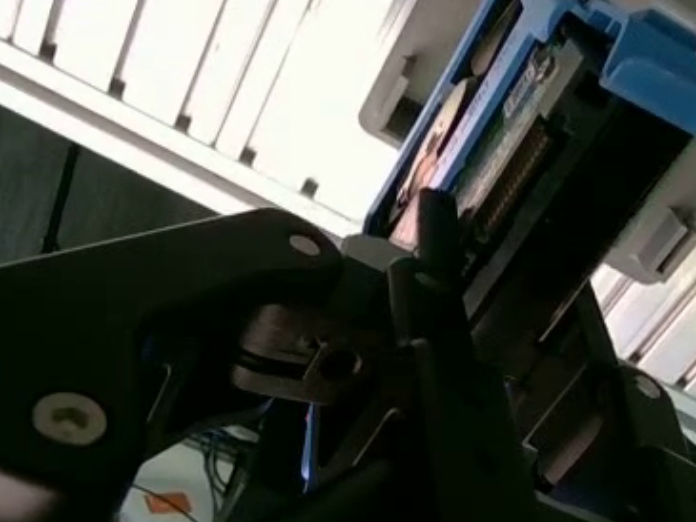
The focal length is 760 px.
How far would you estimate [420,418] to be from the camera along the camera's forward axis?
88 mm

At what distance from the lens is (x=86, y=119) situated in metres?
0.464

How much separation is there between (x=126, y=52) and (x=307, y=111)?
0.103 metres

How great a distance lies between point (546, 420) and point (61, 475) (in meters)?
0.085

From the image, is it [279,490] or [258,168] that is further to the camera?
[279,490]

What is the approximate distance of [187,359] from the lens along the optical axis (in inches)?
3.99

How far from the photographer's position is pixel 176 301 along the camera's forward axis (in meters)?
0.093

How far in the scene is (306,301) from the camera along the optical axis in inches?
4.30

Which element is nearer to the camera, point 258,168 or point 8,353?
point 8,353

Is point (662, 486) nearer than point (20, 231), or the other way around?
point (662, 486)

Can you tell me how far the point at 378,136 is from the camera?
1.422 ft

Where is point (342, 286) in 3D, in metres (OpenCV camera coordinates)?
(-0.001, 0.004, 0.115)

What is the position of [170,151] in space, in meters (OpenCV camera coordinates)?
(-0.103, -0.064, 0.470)

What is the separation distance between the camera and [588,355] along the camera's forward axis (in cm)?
12.5

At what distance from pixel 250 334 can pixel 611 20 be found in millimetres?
88

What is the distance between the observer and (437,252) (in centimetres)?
12.7

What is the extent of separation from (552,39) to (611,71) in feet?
0.126
